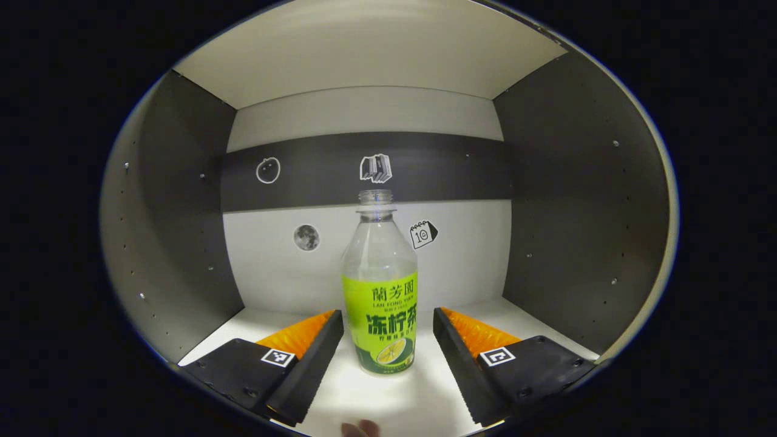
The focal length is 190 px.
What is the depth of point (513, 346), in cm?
7.0
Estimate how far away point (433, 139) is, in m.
0.27
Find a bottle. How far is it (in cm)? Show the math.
Position in the image: (379, 257)
Edges: (342, 281), (417, 281)
Span in pixels = 417 − 342 = 75 px
True span ≈ 5.6 cm
Depth = focal length × true span ÷ span in pixels = 190 × 5.6 ÷ 75 = 14.2 cm
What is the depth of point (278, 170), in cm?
25.1
